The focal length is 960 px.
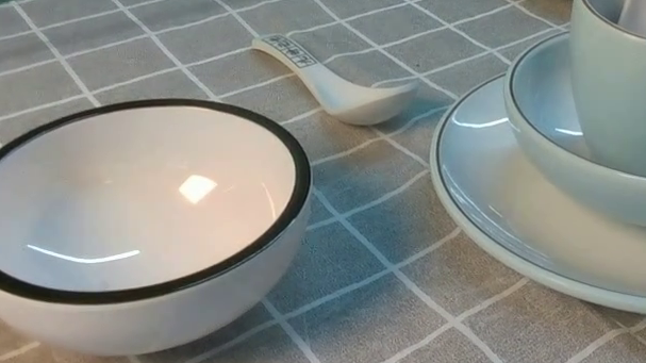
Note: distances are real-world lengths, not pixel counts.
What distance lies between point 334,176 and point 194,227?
81 mm

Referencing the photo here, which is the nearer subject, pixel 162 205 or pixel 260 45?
pixel 162 205

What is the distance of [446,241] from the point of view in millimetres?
384

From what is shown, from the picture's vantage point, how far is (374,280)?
0.370 m

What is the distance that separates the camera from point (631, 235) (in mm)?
371

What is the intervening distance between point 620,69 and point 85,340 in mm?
201

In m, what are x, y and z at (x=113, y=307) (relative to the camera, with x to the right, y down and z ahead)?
(-0.059, 0.036, 0.291)

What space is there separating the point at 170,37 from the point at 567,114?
9.22 inches

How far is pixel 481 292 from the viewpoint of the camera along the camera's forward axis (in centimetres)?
35.9

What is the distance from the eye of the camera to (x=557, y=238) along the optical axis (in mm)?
371

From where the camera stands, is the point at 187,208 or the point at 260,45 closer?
the point at 187,208

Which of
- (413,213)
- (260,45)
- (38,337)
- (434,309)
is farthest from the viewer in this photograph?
(260,45)

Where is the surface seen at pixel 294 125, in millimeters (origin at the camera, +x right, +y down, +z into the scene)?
(-14, -27, 462)

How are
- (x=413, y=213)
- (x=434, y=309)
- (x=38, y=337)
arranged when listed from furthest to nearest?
(x=413, y=213) → (x=434, y=309) → (x=38, y=337)

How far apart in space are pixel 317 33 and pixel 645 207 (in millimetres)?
254

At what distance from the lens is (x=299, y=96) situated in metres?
0.481

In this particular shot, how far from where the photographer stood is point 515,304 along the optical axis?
35.2cm

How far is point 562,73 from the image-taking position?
1.348 feet

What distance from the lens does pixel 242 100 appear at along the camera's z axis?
0.483m

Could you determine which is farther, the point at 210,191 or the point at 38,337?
the point at 210,191

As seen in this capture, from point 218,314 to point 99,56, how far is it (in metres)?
0.253

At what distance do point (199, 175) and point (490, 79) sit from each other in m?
0.149

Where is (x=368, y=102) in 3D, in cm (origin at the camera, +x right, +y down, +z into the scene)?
(2.1, -3.6, 44.0)
